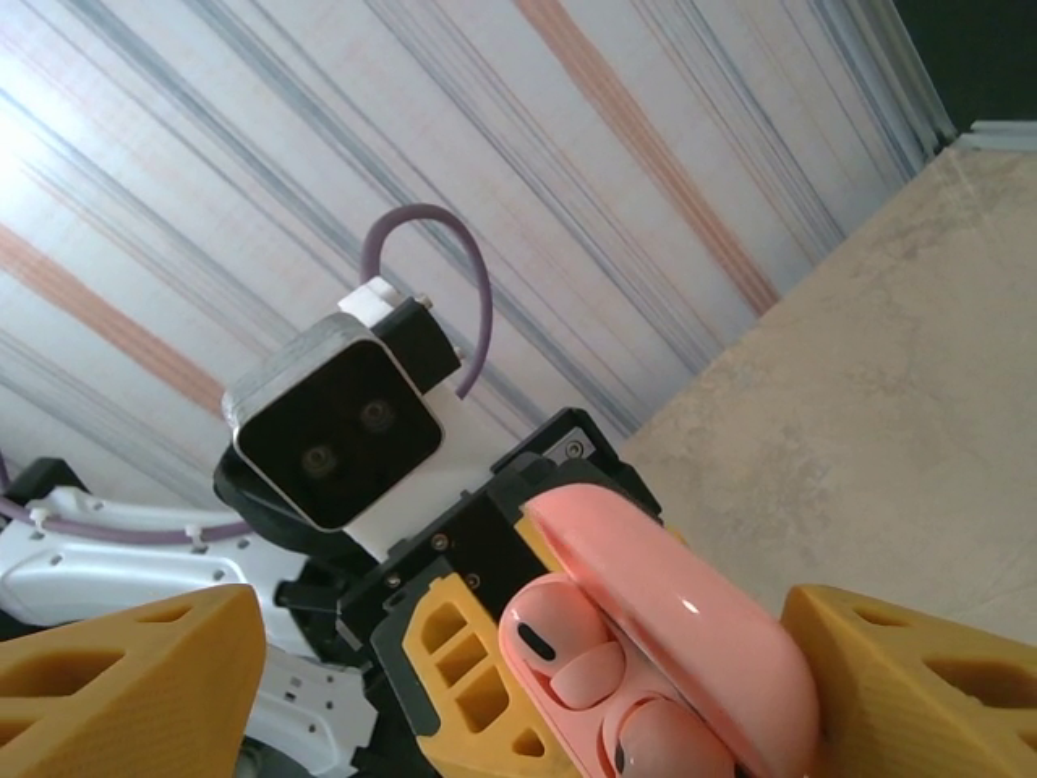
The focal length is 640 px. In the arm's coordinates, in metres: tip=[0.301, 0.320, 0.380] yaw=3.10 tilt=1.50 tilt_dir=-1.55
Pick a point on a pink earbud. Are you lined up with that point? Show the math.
Pink earbud: pixel (559, 636)
Spot straight below the gripper: (562, 649)
Offset right in the image ≈ 0.000 m
Offset up in the image ≈ 0.003 m
Image right, in the arm's axes = (cos(yaw), sin(yaw)) = (cos(3.10), sin(3.10)) = (-0.999, 0.042)
Image up, in the arm's axes = (-sin(yaw), cos(yaw)) = (-0.042, -0.999)
Move = offset right × image right + offset up × image up = 0.000 × (-0.999, 0.042) + 0.003 × (-0.042, -0.999) = (0.000, -0.003) m
Goal = tip + move = (0.301, 0.320) + (0.000, -0.003) = (0.301, 0.317) m
Distance to move = √(0.000² + (-0.003)²) = 0.003 m
Lined up (within 0.02 m)? 0.003 < 0.02, so yes
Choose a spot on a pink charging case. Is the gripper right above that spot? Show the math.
Pink charging case: pixel (715, 652)
Spot straight below the gripper: (562, 649)
Offset right in the image ≈ 0.025 m
Offset up in the image ≈ -0.012 m
Image right, in the arm's axes = (cos(yaw), sin(yaw)) = (cos(3.10), sin(3.10)) = (-0.999, 0.042)
Image up, in the arm's axes = (-sin(yaw), cos(yaw)) = (-0.042, -0.999)
Move = offset right × image right + offset up × image up = 0.025 × (-0.999, 0.042) + (-0.012) × (-0.042, -0.999) = (-0.024, 0.013) m
Goal = tip + move = (0.301, 0.320) + (-0.024, 0.013) = (0.277, 0.333) m
Distance to move = √((-0.024)² + 0.013²) = 0.027 m
Lined up (within 0.02 m)? 0.027 ≥ 0.02, so no
